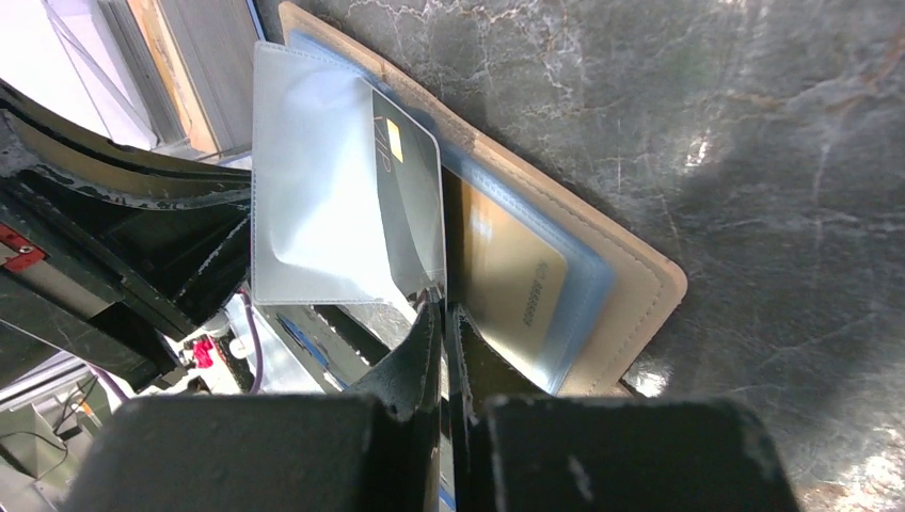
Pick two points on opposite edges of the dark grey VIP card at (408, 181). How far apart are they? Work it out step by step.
Physical size ≈ 5.8 cm
Edges: (404, 112), (415, 292)
Size in pixels = √((415 − 404)² + (292 − 112)²) = 180 px
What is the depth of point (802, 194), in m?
0.069
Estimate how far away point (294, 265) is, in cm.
14.8
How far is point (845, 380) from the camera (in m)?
0.075
